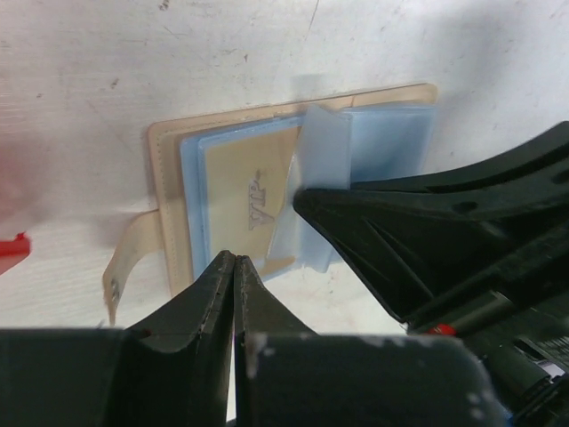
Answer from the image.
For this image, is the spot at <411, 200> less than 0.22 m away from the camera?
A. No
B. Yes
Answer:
B.
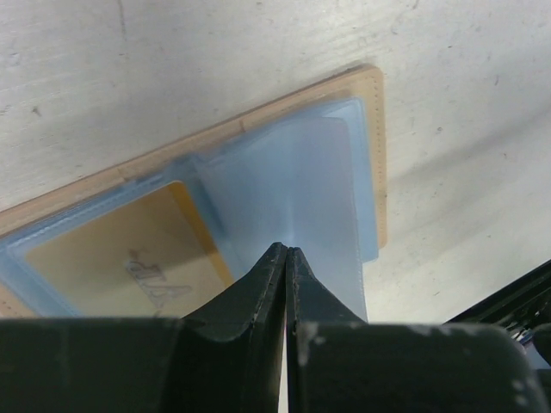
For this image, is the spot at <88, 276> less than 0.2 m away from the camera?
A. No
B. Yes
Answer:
B.
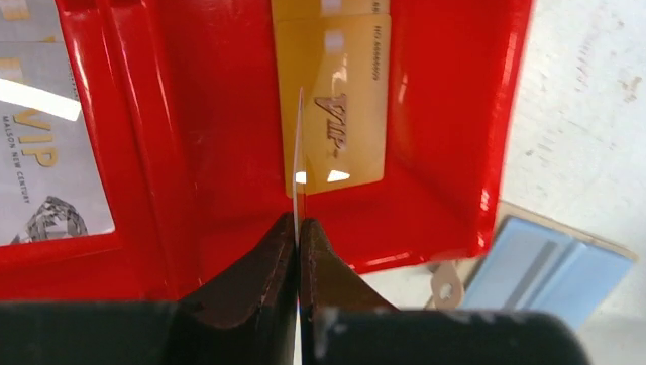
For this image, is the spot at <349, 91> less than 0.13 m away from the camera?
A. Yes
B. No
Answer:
B.
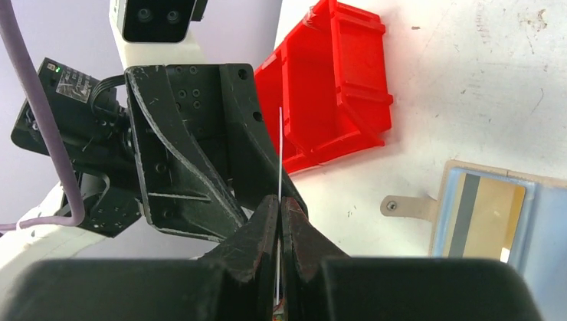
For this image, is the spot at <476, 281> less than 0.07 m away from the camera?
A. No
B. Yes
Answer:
B.
